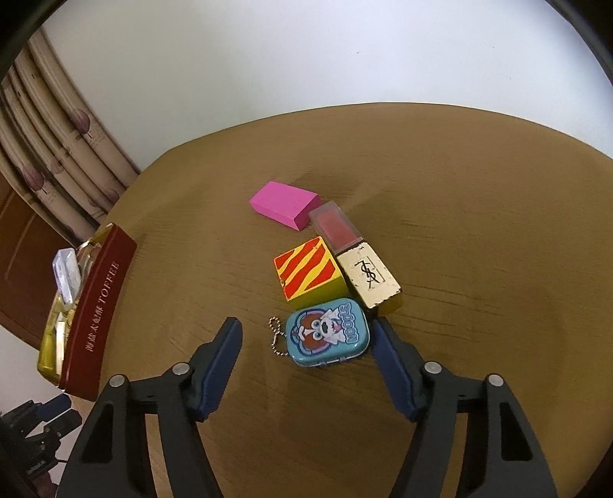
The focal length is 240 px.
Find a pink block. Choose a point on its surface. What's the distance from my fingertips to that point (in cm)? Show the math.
Where the fingertips would meet: pixel (306, 325), depth ≈ 12.9 cm
Pink block: pixel (286, 205), depth ≈ 18.5 cm
Ahead = object depth - fingertip depth = 18.5 - 12.9 = 5.6 cm
Right of the fingertips ≈ -1.6 cm
Down from the fingertips ≈ -8.1 cm
Straight-line distance = √(ahead² + right² + down²) = √(5.6² + (-1.6)² + (-8.1)²) = 10.0 cm
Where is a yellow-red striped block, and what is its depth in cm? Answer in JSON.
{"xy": [308, 268], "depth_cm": 12.2}
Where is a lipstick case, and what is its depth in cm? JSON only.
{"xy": [354, 255], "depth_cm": 12.7}
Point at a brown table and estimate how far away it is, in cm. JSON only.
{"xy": [479, 238], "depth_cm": 12.8}
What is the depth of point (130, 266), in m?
0.259
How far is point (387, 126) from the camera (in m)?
0.241
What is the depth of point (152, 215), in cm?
32.2
